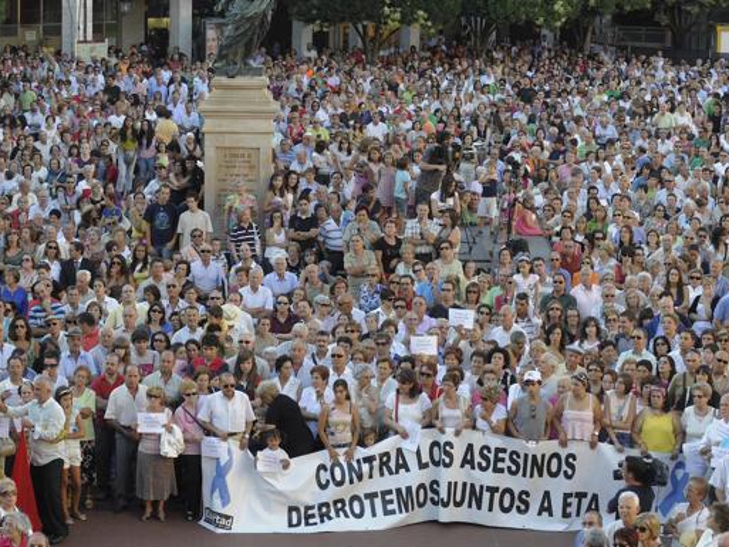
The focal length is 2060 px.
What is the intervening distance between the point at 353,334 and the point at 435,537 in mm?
2576

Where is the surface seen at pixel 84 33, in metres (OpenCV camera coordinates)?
(-7.04, -6.04, 51.72)

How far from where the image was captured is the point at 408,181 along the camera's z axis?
25.8m

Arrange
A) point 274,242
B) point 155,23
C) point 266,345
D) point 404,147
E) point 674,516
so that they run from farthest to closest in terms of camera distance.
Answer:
point 155,23
point 404,147
point 274,242
point 266,345
point 674,516

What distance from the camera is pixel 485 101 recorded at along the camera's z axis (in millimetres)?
36844

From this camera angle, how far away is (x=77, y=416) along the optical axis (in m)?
17.2

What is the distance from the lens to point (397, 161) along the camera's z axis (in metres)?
26.2

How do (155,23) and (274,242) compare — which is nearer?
(274,242)

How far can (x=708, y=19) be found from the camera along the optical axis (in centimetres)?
6569

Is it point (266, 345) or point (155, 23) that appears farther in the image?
point (155, 23)

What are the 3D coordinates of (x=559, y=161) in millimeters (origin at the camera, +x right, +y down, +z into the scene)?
(2832, -1633, 29923)

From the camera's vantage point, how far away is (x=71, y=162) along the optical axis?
27.5 meters

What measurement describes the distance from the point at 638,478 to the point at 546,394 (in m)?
2.22

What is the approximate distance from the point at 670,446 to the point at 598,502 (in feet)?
2.49

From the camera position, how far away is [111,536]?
17.1 metres

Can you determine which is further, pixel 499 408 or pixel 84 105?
pixel 84 105

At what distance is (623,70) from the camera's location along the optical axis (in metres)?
44.5

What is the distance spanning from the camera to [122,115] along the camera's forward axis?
31889mm

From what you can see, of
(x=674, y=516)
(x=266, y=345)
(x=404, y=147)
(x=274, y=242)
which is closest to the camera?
(x=674, y=516)

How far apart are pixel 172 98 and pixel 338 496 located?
17.7 meters

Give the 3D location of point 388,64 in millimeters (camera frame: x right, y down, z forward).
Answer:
(551, -4763, 46906)

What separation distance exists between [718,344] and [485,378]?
2347 mm

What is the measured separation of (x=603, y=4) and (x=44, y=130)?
2751 cm
